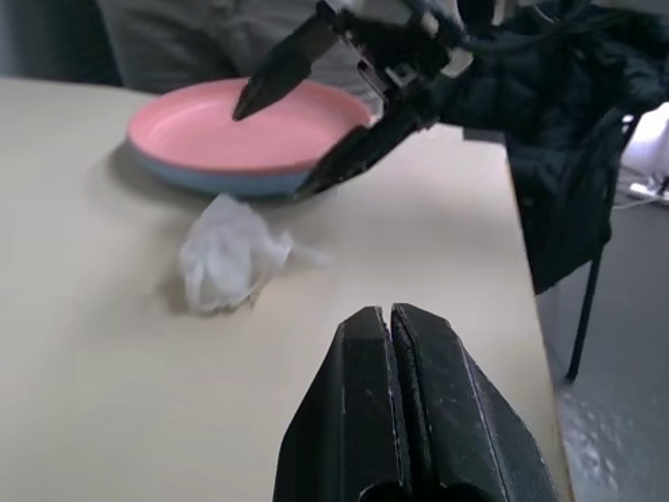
How far away does the surface at (325, 100) sit from the point where this was shot? Roughly is fine.
Answer: around 49 cm
Figure out the depth difference between the light blue plate near (195, 176) and the closer surface at (92, 317)
Roughly is fine.
Answer: around 10 cm
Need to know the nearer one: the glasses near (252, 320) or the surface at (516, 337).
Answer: not found
